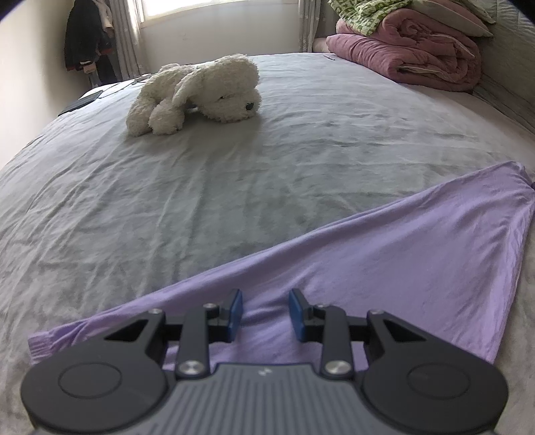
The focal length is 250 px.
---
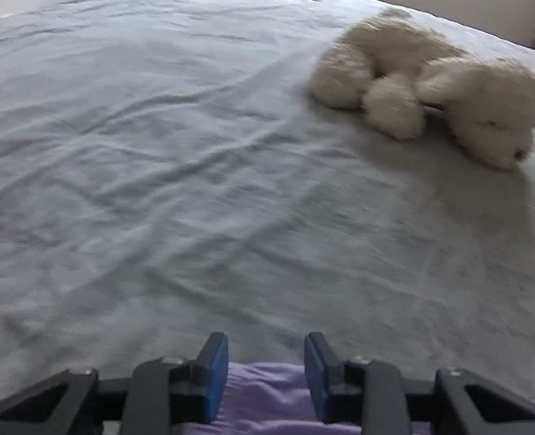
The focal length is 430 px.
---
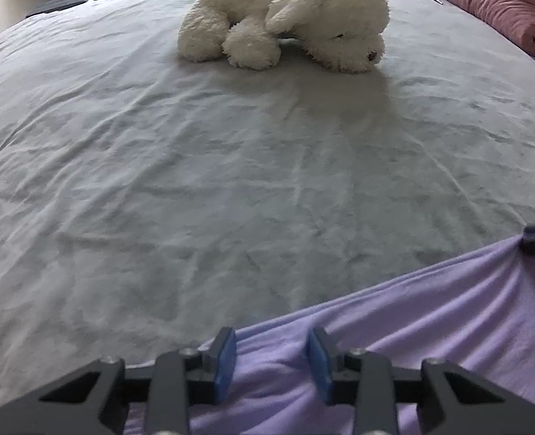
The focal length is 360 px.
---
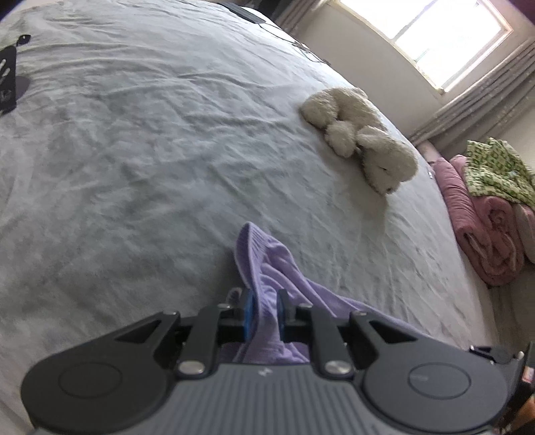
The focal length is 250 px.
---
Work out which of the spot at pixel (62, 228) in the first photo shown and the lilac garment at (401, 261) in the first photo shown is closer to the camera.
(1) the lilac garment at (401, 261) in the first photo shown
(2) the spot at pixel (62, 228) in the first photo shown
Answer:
(1) the lilac garment at (401, 261) in the first photo shown
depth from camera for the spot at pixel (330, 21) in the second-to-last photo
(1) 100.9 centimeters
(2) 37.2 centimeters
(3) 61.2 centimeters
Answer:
(2) 37.2 centimeters
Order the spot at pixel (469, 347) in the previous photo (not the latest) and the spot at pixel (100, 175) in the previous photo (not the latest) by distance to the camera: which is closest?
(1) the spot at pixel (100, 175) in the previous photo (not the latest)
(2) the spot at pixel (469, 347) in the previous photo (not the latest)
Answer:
(2) the spot at pixel (469, 347) in the previous photo (not the latest)
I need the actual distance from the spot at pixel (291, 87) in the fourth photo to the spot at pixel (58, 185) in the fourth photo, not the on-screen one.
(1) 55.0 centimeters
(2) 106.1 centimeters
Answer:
(1) 55.0 centimeters
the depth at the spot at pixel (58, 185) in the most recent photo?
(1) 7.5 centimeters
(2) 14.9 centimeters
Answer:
(2) 14.9 centimeters
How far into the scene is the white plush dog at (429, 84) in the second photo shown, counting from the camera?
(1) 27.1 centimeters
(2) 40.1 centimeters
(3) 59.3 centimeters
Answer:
(2) 40.1 centimeters
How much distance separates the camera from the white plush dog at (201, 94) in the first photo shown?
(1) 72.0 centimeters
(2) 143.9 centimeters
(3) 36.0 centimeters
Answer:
(3) 36.0 centimeters
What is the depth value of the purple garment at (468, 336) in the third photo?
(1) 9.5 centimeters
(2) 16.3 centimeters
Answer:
(2) 16.3 centimeters
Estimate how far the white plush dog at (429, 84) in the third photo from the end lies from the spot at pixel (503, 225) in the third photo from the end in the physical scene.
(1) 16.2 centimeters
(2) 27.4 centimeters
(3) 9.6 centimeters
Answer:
(1) 16.2 centimeters
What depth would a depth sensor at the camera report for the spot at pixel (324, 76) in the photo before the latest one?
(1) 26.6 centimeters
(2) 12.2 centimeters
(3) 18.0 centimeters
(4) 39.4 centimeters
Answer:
(4) 39.4 centimeters
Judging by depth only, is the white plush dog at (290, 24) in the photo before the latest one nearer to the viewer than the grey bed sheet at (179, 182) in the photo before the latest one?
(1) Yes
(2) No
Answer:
(2) No
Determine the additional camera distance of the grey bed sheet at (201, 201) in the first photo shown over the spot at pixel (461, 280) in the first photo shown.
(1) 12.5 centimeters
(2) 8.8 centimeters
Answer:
(2) 8.8 centimeters
